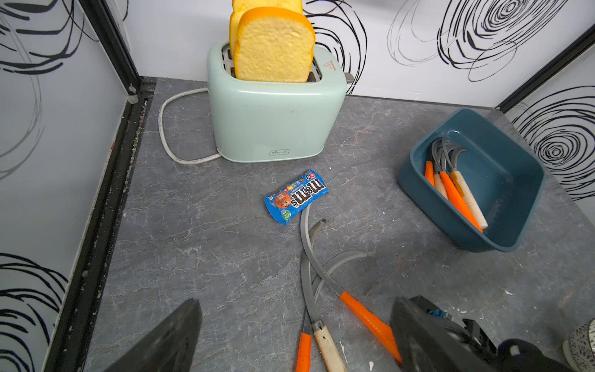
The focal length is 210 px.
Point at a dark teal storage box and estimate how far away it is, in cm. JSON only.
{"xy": [503, 172], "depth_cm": 56.4}
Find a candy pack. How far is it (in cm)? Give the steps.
Location: (286, 203)
Edge pixels: (270, 213), (323, 181)
Size in pixels = √((323 - 270)² + (213 - 181)²) = 62 px
Actual size ≈ 12.4 cm
Depth = focal length × actual size / size in pixels = 210 × 12.4 / 62 = 42.0 cm
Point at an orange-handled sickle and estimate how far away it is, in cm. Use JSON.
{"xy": [453, 191], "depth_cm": 44.8}
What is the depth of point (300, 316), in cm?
31.5
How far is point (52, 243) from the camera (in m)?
0.291
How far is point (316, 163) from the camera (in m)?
0.459
